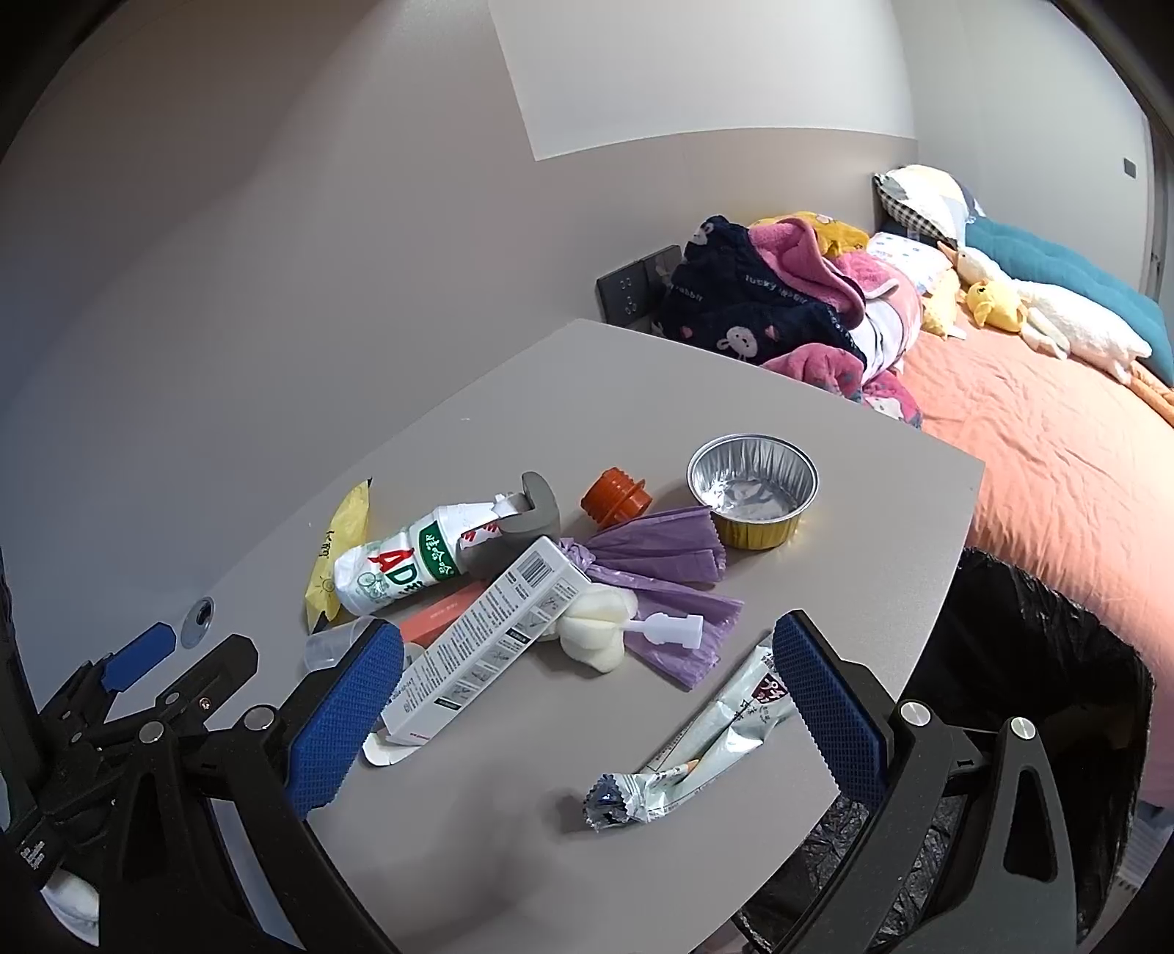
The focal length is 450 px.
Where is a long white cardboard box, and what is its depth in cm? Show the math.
Location: (487, 638)
Endpoints: (451, 624), (501, 674)
Apparent size = √((501 - 451)² + (674 - 624)²) = 71 px
Real size ≈ 3.7 cm
Depth = focal length × real size / apparent size = 450 × 3.7 / 71 = 23.5 cm
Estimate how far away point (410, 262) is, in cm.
38.7
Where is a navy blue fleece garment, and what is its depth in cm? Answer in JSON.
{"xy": [742, 309], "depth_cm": 51.0}
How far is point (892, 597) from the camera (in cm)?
21.9
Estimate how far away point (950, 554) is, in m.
0.223
